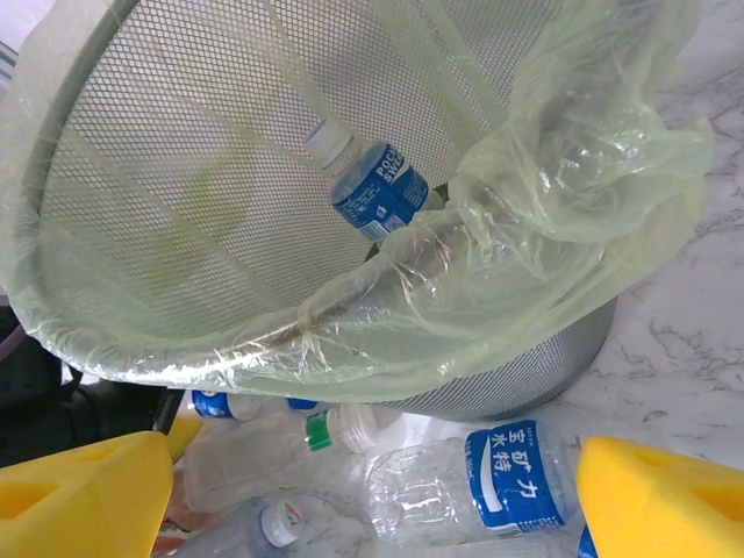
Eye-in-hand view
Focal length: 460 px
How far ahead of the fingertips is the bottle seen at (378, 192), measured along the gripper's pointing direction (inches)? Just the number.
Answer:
9.7
